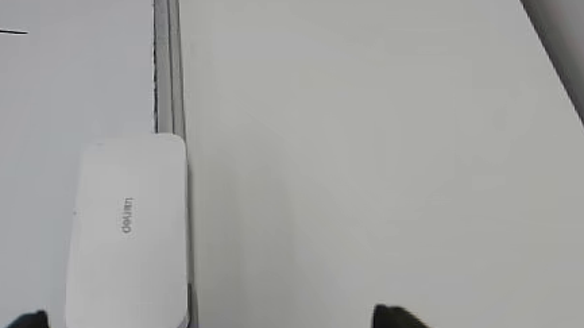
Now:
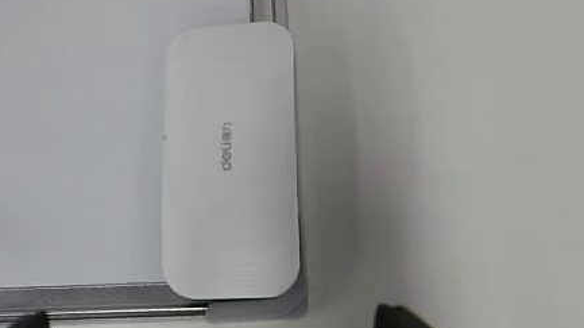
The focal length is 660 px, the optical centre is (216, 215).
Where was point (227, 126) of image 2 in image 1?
[128, 200]
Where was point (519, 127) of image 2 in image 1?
[375, 223]
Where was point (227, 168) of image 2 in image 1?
[127, 230]
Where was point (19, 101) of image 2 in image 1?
out of view
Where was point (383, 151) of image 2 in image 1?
[265, 241]
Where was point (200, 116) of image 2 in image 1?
[106, 196]
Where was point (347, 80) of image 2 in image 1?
[234, 188]
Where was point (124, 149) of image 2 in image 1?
[38, 237]
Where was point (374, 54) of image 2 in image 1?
[255, 170]
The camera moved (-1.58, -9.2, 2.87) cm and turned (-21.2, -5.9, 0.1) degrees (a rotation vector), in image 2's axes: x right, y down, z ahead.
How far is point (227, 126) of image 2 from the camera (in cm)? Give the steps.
Match in image 1: (128, 200)
Lens distortion: small
With the camera's turn undone = (128, 200) rotated by (21.2, 5.9, -0.1) degrees = (193, -57)
Shift in y = -57 - 126 = -183 px
Pixels from centre = -57 - 215 = -272 px
Depth = (focal length · move down - pixels from centre · move ahead) / shift = (660 · (-9.2) - (-272) · 2.87) / (-183) = (-6072 - (-780.64)) / (-183) = -5291.36 / (-183) = 28.9 cm
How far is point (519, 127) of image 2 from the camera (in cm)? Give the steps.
Match in image 1: (375, 223)
Lens distortion: small
With the camera's turn undone = (375, 223) rotated by (21.2, 5.9, -0.1) degrees = (463, -36)
Shift in y = -36 - 127 = -163 px
Pixels from centre = -36 - 215 = -251 px
Depth = (focal length · move down - pixels from centre · move ahead) / shift = (660 · (-9.2) - (-251) · 2.87) / (-163) = (-6072 - (-720.37)) / (-163) = -5351.63 / (-163) = 32.8 cm
